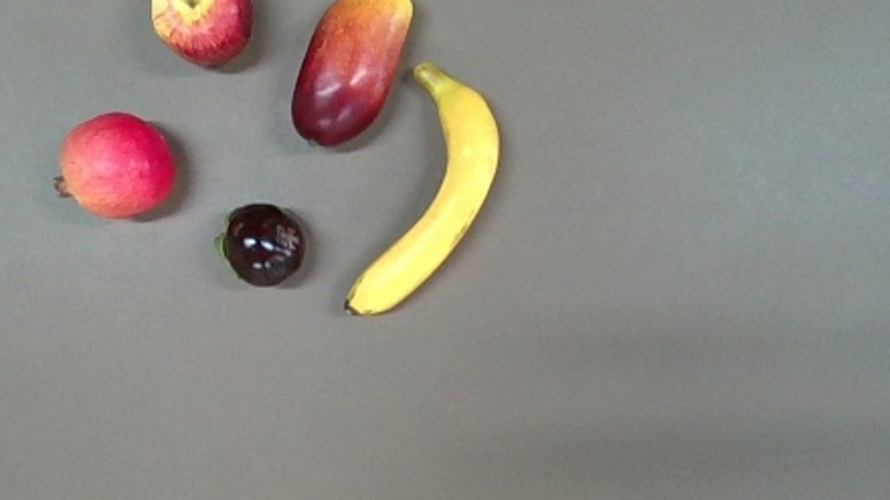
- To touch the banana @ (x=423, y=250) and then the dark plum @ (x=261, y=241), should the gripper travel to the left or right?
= left
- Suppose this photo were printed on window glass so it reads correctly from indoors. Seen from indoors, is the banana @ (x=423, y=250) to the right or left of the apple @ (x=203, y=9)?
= right
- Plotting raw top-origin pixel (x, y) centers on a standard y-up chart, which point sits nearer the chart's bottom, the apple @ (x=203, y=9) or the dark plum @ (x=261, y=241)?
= the apple
